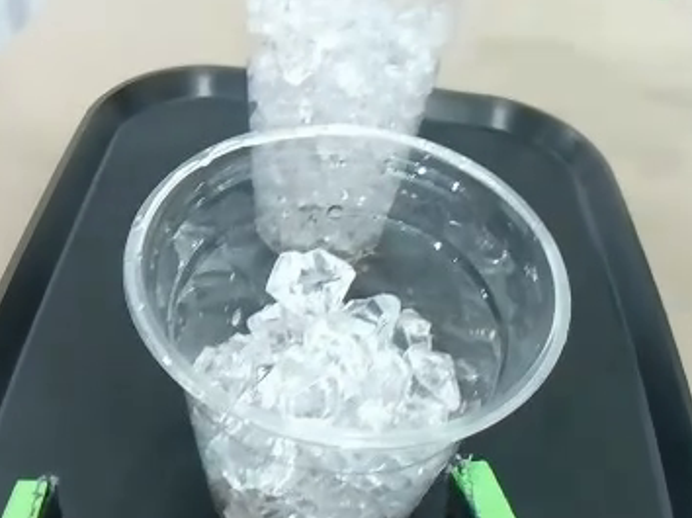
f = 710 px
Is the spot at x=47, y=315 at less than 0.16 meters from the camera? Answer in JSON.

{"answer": false}

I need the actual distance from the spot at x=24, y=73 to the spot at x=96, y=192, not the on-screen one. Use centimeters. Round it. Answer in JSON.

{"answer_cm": 13}

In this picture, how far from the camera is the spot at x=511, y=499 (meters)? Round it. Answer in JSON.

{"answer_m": 0.21}

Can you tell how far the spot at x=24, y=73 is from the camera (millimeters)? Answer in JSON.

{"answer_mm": 362}

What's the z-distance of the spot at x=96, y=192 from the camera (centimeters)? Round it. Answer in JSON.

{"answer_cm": 29}

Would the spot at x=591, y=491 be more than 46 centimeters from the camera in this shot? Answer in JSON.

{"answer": false}

